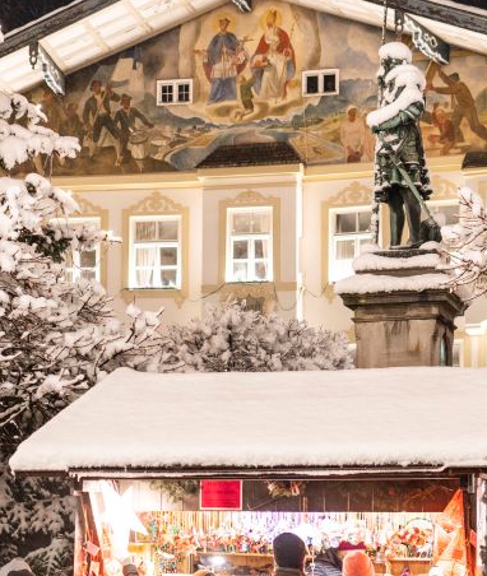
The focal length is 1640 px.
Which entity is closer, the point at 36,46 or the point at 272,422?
the point at 272,422

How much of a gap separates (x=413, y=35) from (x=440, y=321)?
770 inches

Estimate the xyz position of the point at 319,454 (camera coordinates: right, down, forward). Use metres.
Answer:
(0.52, 1.15, 11.42)

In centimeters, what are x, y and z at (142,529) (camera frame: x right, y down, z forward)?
(-82, 195, 1338)

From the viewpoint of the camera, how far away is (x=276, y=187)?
35305mm

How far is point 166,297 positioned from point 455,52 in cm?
811

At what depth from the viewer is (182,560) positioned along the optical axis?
13.3 meters

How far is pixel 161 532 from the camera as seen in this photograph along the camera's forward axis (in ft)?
44.0

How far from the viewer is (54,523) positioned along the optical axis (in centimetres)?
2085

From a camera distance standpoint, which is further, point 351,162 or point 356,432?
point 351,162

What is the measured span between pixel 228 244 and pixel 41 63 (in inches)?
228

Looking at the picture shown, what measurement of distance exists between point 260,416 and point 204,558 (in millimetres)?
1536

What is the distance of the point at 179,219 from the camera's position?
118 ft

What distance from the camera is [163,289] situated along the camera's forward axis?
3582cm

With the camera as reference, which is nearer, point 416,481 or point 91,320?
point 416,481

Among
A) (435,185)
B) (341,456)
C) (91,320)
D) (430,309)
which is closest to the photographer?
(341,456)

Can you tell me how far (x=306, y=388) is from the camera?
43.2 ft

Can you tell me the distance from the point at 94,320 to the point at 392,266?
5.19 m

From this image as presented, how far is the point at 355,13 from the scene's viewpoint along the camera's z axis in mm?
34776

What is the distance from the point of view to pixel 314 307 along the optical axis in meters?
35.1

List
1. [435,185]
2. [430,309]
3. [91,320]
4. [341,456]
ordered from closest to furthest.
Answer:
[341,456] → [430,309] → [91,320] → [435,185]

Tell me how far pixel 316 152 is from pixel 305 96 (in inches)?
48.5

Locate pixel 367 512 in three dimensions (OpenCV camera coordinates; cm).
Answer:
(94, 170, 1251)
